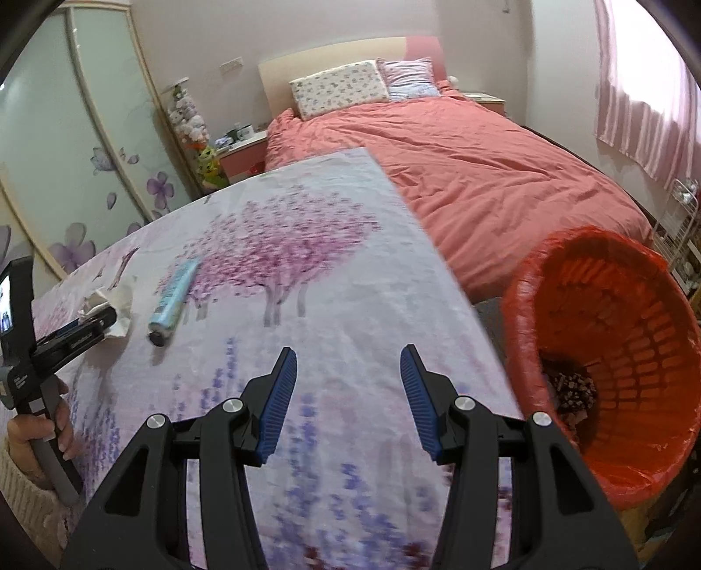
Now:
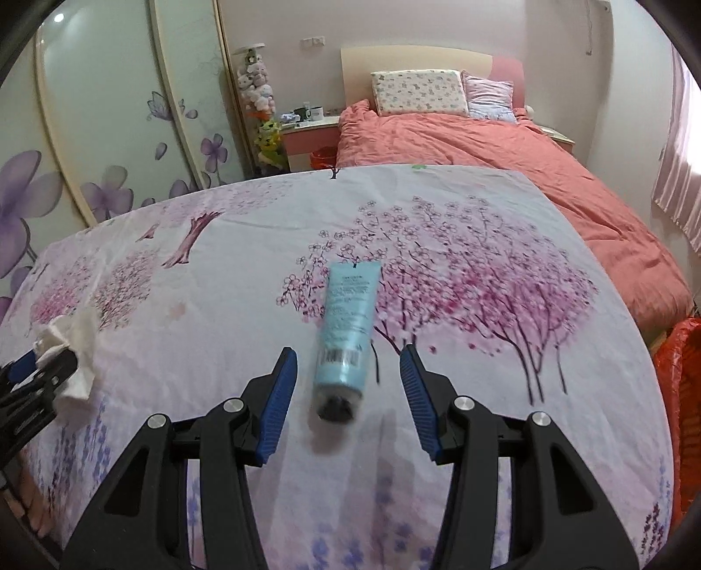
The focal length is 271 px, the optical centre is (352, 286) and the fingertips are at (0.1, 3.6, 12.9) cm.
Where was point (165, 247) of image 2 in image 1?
[108, 280]
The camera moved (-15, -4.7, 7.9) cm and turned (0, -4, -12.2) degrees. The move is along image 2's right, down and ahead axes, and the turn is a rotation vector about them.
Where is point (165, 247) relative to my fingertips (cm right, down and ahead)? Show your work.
Same point in image 1: (108, 280)
Lens distortion: too large to triangulate
Depth by eye: about 24.6 cm
Right of the camera: about -20.8 cm
Down from the camera: about -4.4 cm
From the fingertips = (right, down, depth) - fingertips = (-20.8, -4.4, 24.6) - (0.1, 3.6, 12.9) = (-20.9, -8.0, 11.7) cm
Would closing now pinch that exact spot? no
